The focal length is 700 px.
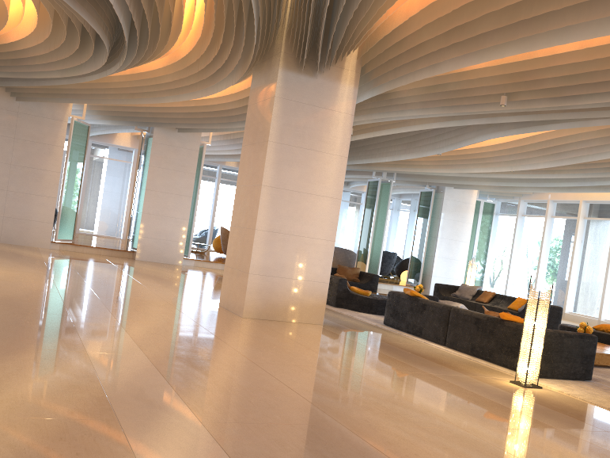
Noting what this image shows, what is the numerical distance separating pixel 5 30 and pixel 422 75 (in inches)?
306

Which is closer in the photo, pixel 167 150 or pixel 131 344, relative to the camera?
pixel 131 344

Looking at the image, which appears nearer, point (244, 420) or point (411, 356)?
point (244, 420)

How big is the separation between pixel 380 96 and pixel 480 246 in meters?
12.6

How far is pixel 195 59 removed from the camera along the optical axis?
11801 millimetres

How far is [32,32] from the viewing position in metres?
12.8

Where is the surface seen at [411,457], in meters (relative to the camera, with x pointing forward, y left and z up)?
(4.23, -0.65, -1.40)

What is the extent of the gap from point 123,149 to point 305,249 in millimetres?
17446

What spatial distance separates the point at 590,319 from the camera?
62.2 ft

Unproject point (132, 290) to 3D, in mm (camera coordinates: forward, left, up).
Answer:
(11373, 2749, -985)

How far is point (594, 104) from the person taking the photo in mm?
9114

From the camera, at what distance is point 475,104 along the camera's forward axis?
10544 millimetres

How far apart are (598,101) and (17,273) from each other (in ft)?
29.6

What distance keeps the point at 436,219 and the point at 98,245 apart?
1032 centimetres

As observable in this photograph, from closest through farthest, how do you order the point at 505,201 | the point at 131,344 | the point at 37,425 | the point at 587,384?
the point at 37,425
the point at 131,344
the point at 587,384
the point at 505,201

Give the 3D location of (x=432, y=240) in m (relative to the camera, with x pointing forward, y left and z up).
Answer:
(22.51, -4.12, -0.37)

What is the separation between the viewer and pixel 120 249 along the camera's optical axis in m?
18.9

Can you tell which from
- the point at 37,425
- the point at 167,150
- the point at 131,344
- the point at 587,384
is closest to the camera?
the point at 37,425

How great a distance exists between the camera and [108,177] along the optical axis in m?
25.9

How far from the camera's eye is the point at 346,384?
20.3ft

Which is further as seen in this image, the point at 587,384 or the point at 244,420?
the point at 587,384

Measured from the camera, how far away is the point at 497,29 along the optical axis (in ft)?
24.6

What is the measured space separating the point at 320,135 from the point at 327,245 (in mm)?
1587
